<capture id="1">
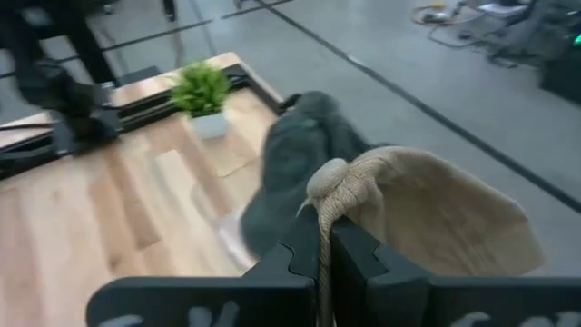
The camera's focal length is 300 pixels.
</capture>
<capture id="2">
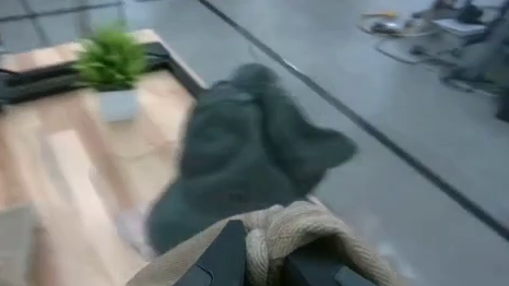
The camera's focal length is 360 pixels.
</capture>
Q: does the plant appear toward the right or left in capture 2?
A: left
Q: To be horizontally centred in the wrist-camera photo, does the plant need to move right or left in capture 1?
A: right
